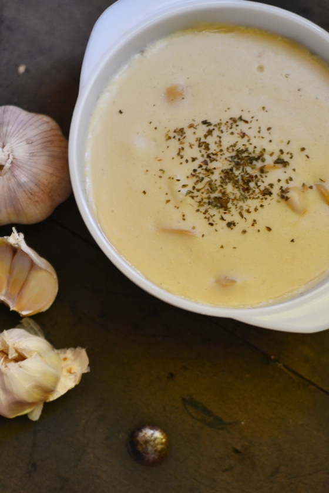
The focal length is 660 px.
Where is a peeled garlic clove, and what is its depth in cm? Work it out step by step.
Pixel: (17, 276)
Edge pixels: (9, 305), (24, 252)
Apparent span = √((24 − 9)² + (305 − 252)²) = 55 px
True span ≈ 2.5 cm
Depth = focal length × true span / apparent span = 660 × 2.5 / 55 = 30.0 cm
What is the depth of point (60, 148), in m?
0.299
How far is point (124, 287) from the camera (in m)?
0.307
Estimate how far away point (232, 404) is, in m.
0.304
